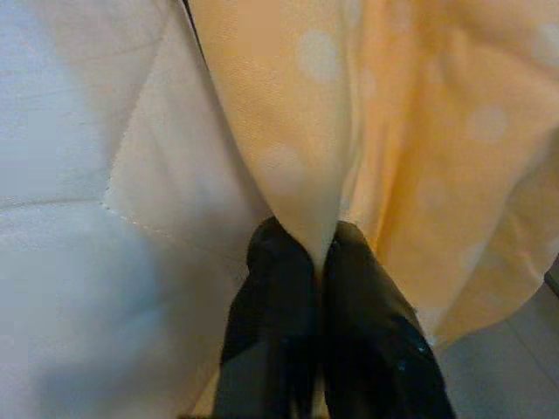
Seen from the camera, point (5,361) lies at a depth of 7.6 cm.
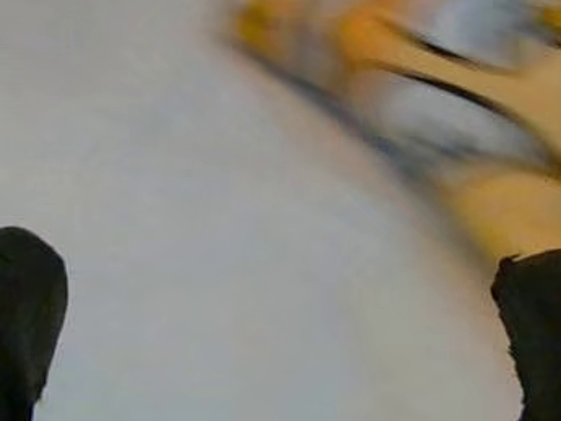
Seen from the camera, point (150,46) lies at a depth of 45.5 cm.
